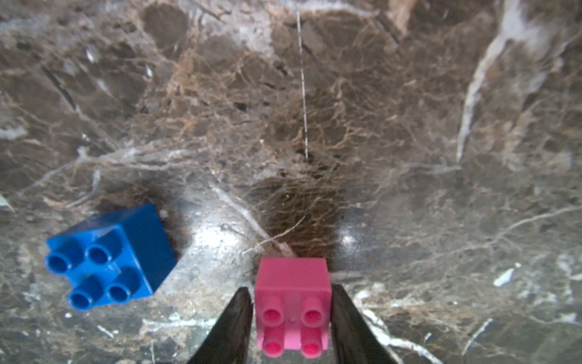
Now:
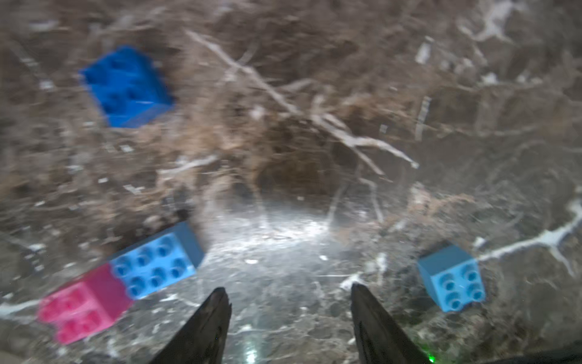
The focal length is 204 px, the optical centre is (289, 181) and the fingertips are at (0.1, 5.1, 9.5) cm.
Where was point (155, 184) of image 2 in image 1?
[138, 332]
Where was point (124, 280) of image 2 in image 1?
out of view
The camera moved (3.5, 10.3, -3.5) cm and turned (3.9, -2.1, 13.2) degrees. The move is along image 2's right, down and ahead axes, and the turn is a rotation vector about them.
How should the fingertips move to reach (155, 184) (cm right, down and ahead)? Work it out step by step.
In image 1: (138, 332)
Lens distortion: small
With the camera's turn undone = (138, 332) rotated by (-3.9, 2.1, -13.2) degrees = (182, 382)
Shift in y = 382 − 184 = 198 px
Pixels from centre = 382 − 181 = 201 px
Depth = (focal length × move down − pixels from centre × move ahead) ÷ shift = (204 × 10.3 − 201 × (-3.5)) ÷ 198 = (2101.2 − (-703.5)) ÷ 198 = 2804.7 ÷ 198 = 14.2 cm
Right of the camera = (x − centre x) × depth ÷ focal length = (155 − 289) × 14.2 ÷ 204 = -9.3 cm
Down from the camera = (y − centre y) × depth ÷ focal length = (184 − 181) × 14.2 ÷ 204 = 0.2 cm
Offset = (right, down, depth) − fingertips = (-9.3, 0.2, 14.2) − (0.1, 5.1, 9.5) = (-9.4, -4.9, 4.7) cm
Is that point where the fingertips would close? no
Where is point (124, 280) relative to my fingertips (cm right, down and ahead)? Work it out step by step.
In image 1: out of view, so can't triangulate
Depth by eye ≈ 13.8 cm
Right of the camera ≈ -11.2 cm
Down from the camera ≈ 6.3 cm
Offset = (right, down, depth) − fingertips = (-11.2, 6.3, 13.8) − (0.1, 5.1, 9.5) = (-11.3, 1.2, 4.3) cm
Is that point where the fingertips would close? no
